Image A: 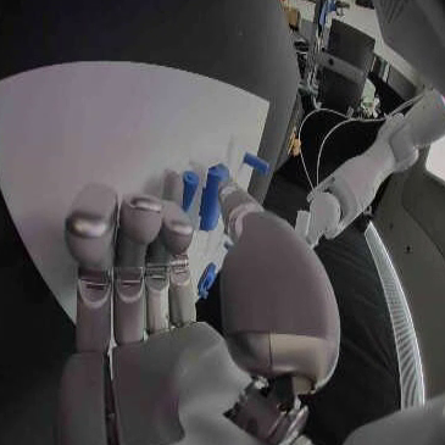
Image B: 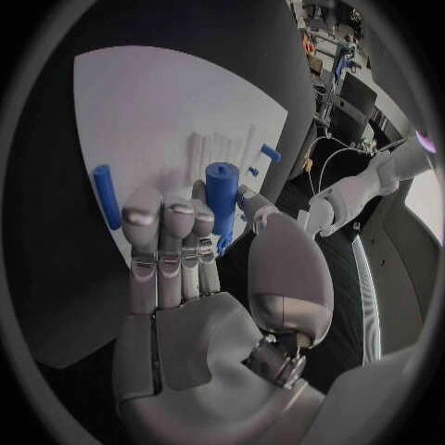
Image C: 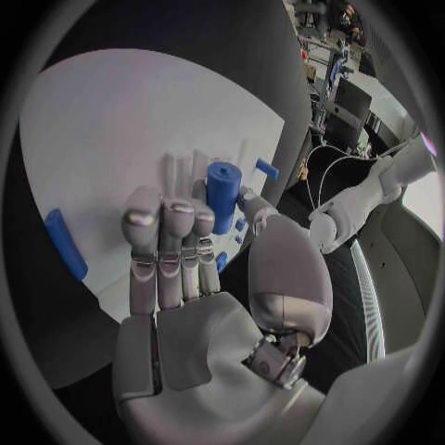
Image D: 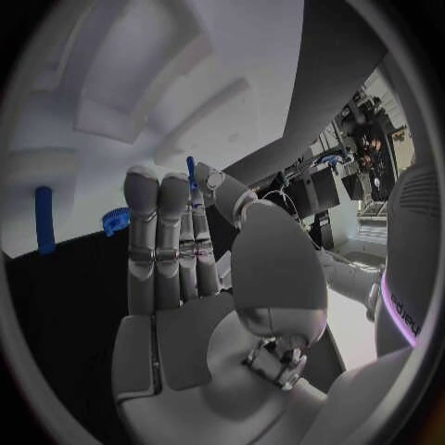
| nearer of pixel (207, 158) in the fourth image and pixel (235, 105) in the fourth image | Pixel (235, 105) in the fourth image |
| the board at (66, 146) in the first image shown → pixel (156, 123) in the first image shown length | 6.6 centimetres |
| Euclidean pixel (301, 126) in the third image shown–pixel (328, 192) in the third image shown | 255.4 centimetres |
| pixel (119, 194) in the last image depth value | 14.1 centimetres |
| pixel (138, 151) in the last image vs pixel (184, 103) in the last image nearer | Pixel (184, 103) in the last image |
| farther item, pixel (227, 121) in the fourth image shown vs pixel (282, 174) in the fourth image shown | Pixel (282, 174) in the fourth image shown |
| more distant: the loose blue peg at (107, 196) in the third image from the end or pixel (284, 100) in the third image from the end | Pixel (284, 100) in the third image from the end |
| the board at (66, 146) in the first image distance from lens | 5.7 centimetres |
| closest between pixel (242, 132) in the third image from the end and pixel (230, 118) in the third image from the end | Pixel (230, 118) in the third image from the end |
